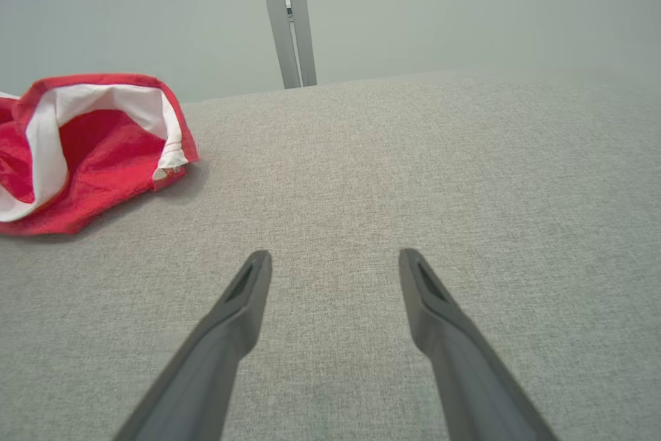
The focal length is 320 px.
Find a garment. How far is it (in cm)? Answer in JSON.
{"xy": [24, 163], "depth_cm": 26.2}
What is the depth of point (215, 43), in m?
0.66
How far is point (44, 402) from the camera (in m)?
0.17
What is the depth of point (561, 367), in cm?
15.5
